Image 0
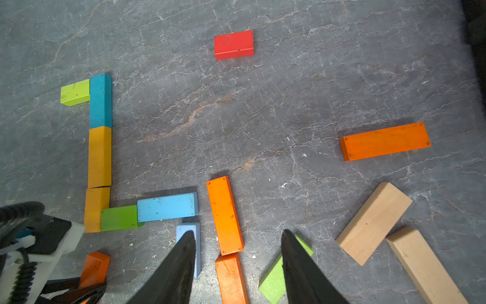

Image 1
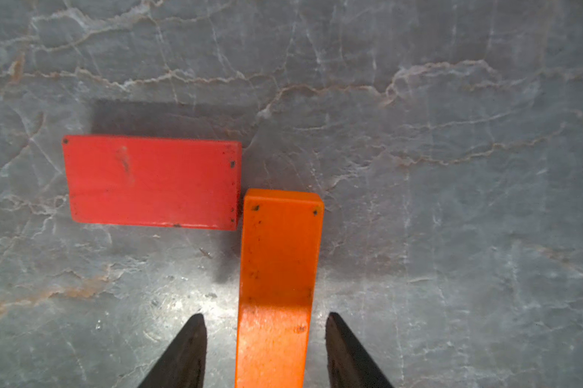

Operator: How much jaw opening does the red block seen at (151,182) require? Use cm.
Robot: 3 cm
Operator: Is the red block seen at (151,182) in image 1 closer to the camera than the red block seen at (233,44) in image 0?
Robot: Yes
